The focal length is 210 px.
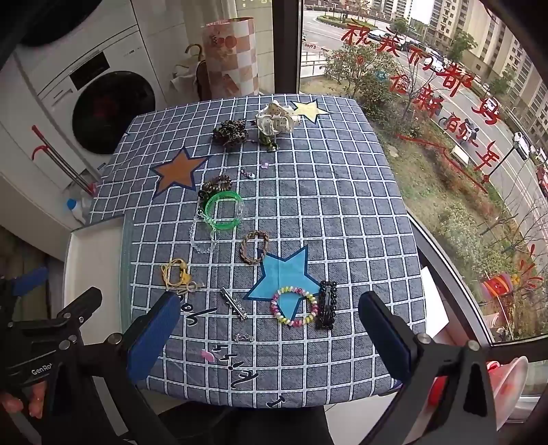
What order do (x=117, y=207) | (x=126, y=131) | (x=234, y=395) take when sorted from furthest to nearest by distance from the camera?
(x=126, y=131) → (x=117, y=207) → (x=234, y=395)

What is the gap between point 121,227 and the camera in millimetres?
387

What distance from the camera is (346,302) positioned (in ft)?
1.05

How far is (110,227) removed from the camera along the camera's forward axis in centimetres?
38.6

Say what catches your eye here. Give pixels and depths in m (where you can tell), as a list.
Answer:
- black bead strip (327,305): 0.316 m
- clear chain (202,240)
- brown coil tie (216,187)

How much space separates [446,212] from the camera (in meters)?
0.67

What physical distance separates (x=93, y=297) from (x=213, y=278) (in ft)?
0.75

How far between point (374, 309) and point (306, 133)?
48.8 centimetres

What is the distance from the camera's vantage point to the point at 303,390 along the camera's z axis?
0.865 feet

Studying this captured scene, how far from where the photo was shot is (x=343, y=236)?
0.37 meters

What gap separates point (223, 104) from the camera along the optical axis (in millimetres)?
555

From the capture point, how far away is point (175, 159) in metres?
0.46

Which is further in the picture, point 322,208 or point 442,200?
point 442,200

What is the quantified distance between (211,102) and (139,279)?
56.2cm

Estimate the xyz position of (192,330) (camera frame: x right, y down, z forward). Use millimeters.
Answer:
(-126, 161, 309)

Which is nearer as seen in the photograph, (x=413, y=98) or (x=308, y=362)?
(x=308, y=362)

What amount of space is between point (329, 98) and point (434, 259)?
0.77 metres

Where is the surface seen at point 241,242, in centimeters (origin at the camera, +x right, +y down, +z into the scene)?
(-4.6, 1.6, 36.5)
